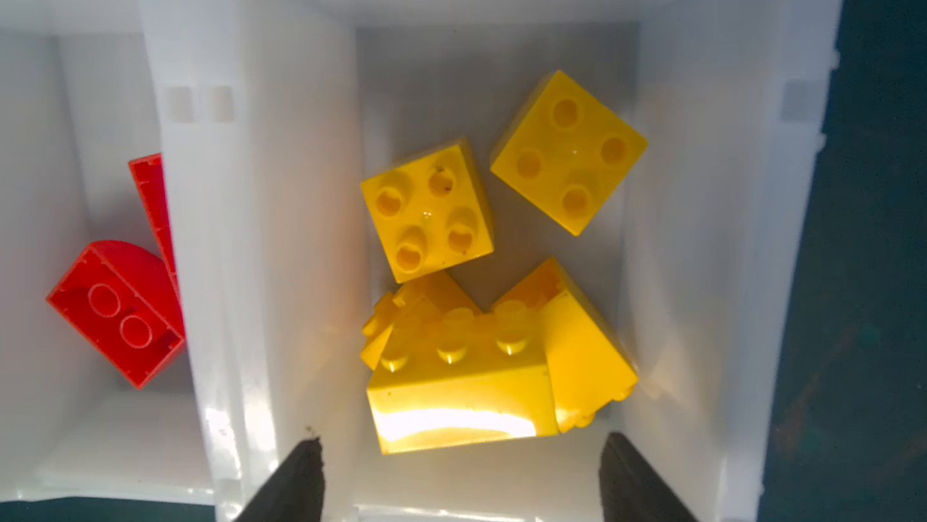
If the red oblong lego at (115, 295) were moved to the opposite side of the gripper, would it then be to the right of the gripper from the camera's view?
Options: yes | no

yes

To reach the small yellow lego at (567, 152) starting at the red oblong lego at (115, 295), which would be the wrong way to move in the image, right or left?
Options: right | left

left

